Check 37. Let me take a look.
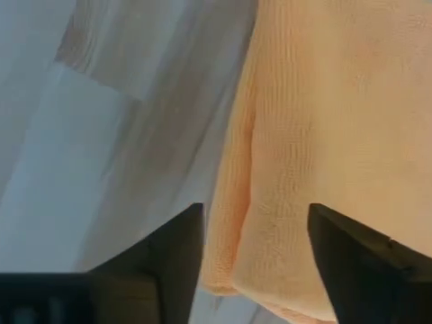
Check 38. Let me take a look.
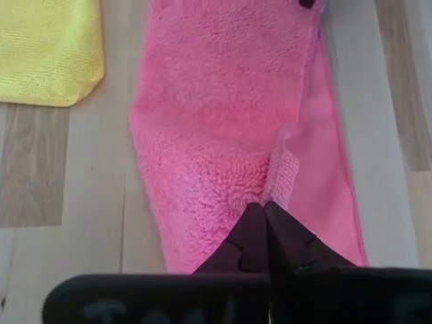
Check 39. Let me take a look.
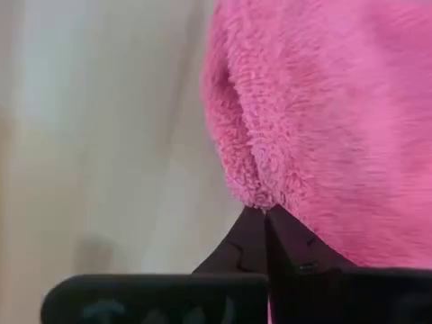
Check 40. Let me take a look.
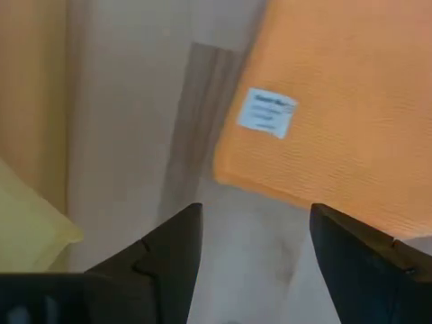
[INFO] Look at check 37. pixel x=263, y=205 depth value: 14.1 centimetres
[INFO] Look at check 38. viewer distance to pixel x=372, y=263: 21.1 centimetres
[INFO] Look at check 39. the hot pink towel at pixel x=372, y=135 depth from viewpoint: 13.5 centimetres
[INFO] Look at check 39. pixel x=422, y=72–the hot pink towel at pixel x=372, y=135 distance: 3.9 centimetres
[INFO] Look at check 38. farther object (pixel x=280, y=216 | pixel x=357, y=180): Pixel x=357, y=180
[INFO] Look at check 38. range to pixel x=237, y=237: 7.5 centimetres
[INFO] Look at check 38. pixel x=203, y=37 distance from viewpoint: 22.3 centimetres
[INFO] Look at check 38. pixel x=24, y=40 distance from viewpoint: 23.2 centimetres
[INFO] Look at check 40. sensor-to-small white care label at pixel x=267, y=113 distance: 15.2 centimetres
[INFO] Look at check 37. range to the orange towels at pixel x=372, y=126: 15.5 centimetres
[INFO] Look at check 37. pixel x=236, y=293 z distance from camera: 15.3 centimetres
